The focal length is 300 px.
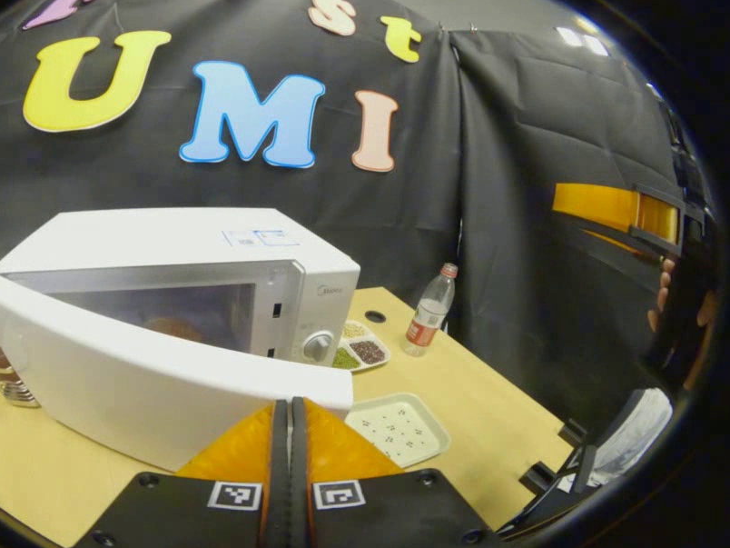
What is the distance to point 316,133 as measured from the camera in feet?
2.230

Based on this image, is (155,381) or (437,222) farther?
(437,222)

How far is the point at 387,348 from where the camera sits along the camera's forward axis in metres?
0.626

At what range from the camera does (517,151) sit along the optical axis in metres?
0.810

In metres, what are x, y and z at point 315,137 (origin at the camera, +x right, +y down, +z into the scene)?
(-0.110, -0.409, 0.684)

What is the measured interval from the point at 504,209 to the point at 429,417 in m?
0.781

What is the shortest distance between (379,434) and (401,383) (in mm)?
153

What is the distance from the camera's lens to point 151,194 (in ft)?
1.569

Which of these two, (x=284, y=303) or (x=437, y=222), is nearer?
(x=284, y=303)

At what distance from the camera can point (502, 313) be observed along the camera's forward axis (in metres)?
0.947

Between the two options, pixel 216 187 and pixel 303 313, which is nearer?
pixel 303 313

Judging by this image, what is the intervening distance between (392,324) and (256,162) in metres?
0.579

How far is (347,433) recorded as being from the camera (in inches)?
4.07

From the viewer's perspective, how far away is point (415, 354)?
640 millimetres

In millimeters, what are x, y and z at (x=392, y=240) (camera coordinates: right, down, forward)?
(97, -128, 983)

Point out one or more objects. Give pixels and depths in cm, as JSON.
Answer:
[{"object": "microwave door", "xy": [143, 385], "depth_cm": 12.2}]

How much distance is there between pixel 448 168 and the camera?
96.9 cm

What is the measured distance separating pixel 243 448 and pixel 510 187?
104.1 centimetres
